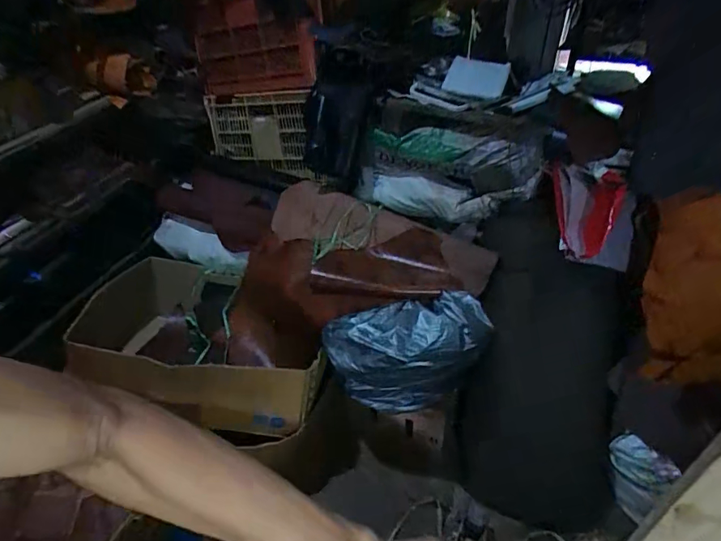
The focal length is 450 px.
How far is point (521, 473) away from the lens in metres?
1.287

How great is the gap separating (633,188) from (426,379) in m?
0.661

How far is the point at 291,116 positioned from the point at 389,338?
0.771m

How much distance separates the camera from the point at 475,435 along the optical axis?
1327 millimetres

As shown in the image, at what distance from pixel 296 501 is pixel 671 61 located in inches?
42.75

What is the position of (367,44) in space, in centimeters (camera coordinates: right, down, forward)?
(1.9, -62.3, 125.5)

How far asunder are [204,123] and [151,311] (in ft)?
2.169

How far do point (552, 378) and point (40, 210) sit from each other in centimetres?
147.4

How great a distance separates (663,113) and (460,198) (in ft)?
1.643

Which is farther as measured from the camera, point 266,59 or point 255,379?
point 266,59

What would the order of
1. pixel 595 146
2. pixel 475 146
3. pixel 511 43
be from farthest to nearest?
pixel 511 43 → pixel 475 146 → pixel 595 146

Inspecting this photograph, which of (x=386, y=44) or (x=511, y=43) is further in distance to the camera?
(x=511, y=43)

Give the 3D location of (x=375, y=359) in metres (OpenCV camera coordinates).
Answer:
(0.036, 0.212, 1.084)

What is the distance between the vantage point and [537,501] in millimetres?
1265

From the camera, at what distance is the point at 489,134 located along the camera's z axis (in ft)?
3.868

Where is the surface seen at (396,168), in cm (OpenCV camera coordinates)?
(10.3, -29.0, 129.4)

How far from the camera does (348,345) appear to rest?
1112 mm

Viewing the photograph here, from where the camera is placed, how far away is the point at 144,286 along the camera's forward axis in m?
1.486

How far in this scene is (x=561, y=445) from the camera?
4.092 feet

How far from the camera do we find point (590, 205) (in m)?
1.087

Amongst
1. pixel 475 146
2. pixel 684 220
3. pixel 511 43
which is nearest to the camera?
pixel 684 220

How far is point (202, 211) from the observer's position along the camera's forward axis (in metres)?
1.468

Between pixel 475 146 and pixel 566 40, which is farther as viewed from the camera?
pixel 566 40
